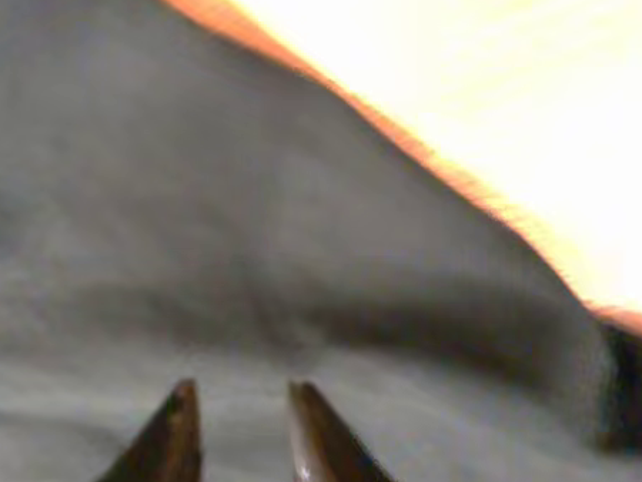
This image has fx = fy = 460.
Compute the lateral displacement of the fabric seen at 113,217 from the center of the fingertips.
[A] left 0.06 m
[B] right 0.06 m
Answer: A
How deep is the fabric seen at 113,217 relative to the fingertips, in the gripper's pointing direction?
[A] 0.04 m
[B] 0.46 m
[C] 0.10 m
[D] 0.21 m
Answer: C
